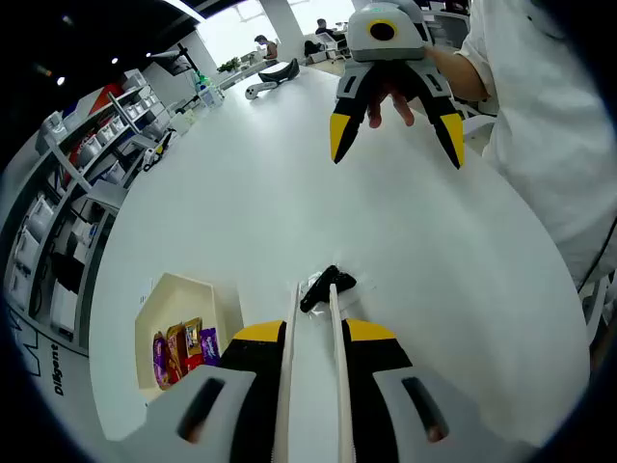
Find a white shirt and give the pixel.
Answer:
(549, 125)

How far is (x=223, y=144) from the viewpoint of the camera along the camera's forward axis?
1.524 ft

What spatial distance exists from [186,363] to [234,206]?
0.23 m

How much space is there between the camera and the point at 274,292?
196mm

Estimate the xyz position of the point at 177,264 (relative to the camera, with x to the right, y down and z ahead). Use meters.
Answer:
(-0.217, 0.055, 0.272)

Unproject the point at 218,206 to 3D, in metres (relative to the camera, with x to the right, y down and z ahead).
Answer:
(-0.155, -0.039, 0.309)

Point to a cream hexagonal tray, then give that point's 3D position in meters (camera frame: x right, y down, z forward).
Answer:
(178, 285), at (-0.175, 0.071, 0.218)

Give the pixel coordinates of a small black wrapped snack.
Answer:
(326, 285)

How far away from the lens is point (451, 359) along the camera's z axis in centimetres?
10.9

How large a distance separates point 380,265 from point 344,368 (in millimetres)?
120

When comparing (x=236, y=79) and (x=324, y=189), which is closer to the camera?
(x=324, y=189)

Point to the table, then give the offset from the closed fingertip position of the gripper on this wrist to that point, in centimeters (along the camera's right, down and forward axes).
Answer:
(289,193), offset (-2.8, -10.0, 14.1)

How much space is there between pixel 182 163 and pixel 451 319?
0.72 meters

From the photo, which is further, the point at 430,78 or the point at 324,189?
the point at 324,189

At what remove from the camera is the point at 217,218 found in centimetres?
29.4

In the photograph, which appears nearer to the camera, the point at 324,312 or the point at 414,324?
the point at 414,324

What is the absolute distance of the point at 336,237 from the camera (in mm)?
206

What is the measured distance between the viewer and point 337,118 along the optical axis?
0.17 meters

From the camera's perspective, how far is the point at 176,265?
27.2 cm

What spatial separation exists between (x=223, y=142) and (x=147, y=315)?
0.45m

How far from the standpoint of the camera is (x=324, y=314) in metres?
0.17
